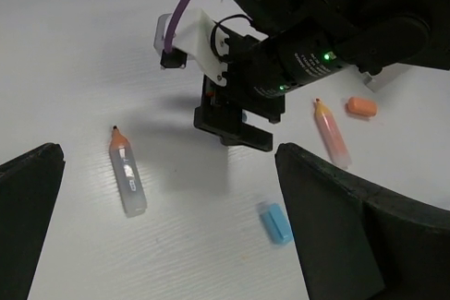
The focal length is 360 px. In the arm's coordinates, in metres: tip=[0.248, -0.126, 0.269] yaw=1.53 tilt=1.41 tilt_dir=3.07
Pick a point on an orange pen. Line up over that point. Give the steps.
Orange pen: at (324, 118)
Where the gripper would land: (118, 248)
Error right in the image: about 0.268 m
Error up in the image: about 0.178 m
Image right, in the arm's axes = (cos(yaw), sin(yaw)) = (cos(1.53), sin(1.53)) = (0.041, 0.999)
Image up, in the arm's axes = (-sin(yaw), cos(yaw)) = (-0.999, 0.041)
Move = error right * image right + error up * image up = 0.268 * (0.041, 0.999) + 0.178 * (-0.999, 0.041) = (-0.167, 0.275) m
Goal = tip + move = (0.248, -0.126) + (-0.167, 0.275) = (0.081, 0.149) m
Length of the move = sqrt((-0.167)^2 + 0.275^2) = 0.322 m
Already lined up (within 0.02 m)? 0.322 >= 0.02, so no
